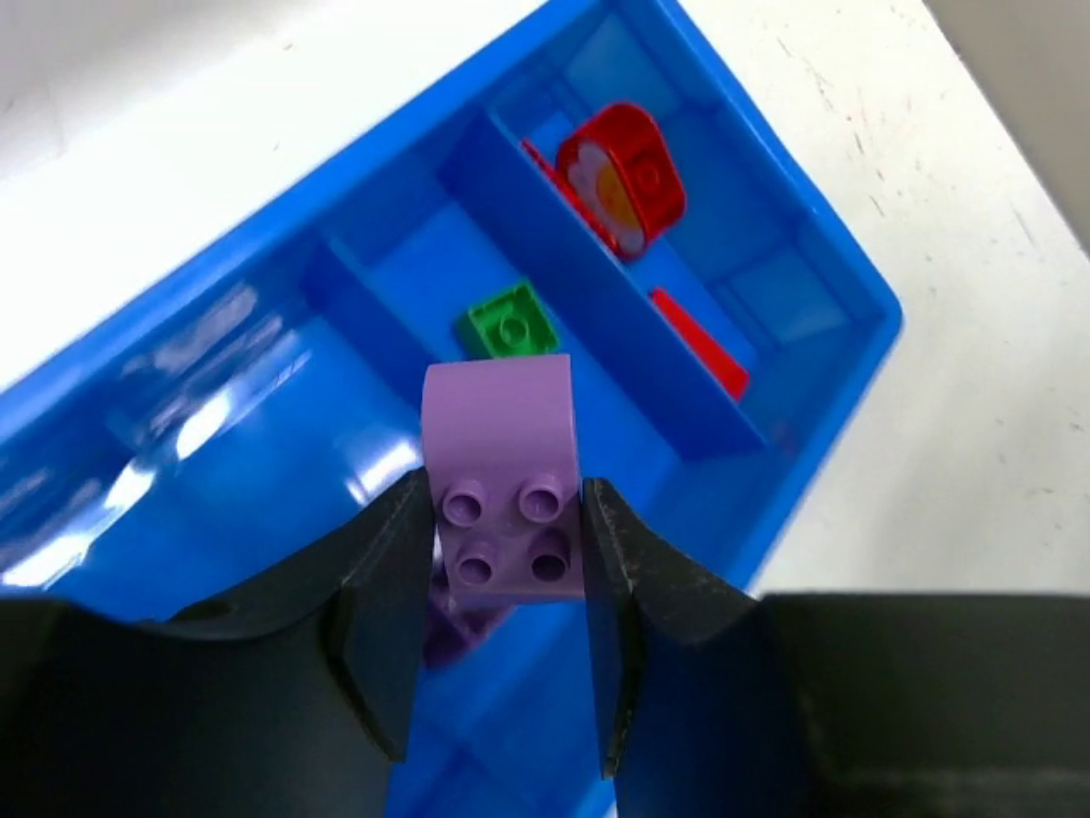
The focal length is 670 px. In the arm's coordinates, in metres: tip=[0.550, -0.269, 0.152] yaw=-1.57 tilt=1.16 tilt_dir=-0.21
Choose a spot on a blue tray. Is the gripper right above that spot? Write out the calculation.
Blue tray: at (225, 421)
Where the gripper would land: (508, 490)
Error right in the image ≈ -0.058 m
Error up in the image ≈ 0.034 m
Image right, in the arm's axes = (cos(yaw), sin(yaw)) = (cos(-1.57), sin(-1.57)) = (0.001, -1.000)
Image up, in the arm's axes = (-sin(yaw), cos(yaw)) = (1.000, 0.001)
Move = error right × image right + error up × image up = -0.058 × (0.001, -1.000) + 0.034 × (1.000, 0.001) = (0.034, 0.058) m
New position = tip + move = (0.550, -0.269) + (0.034, 0.058) = (0.584, -0.211) m
Length of the move = √(0.034² + 0.058²) = 0.067 m
Lined up (within 0.02 m)? 0.067 ≥ 0.02, so no
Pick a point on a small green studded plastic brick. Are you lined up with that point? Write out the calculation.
Small green studded plastic brick: at (508, 324)
Where the gripper would land: (508, 490)
Error right in the image ≈ 0.046 m
Error up in the image ≈ 0.082 m
Image right, in the arm's axes = (cos(yaw), sin(yaw)) = (cos(-1.57), sin(-1.57)) = (0.001, -1.000)
Image up, in the arm's axes = (-sin(yaw), cos(yaw)) = (1.000, 0.001)
Move = error right × image right + error up × image up = 0.046 × (0.001, -1.000) + 0.082 × (1.000, 0.001) = (0.082, -0.046) m
New position = tip + move = (0.550, -0.269) + (0.082, -0.046) = (0.632, -0.315) m
Length of the move = √(0.082² + (-0.046)²) = 0.094 m
Lined up (within 0.02 m)? 0.094 ≥ 0.02, so no
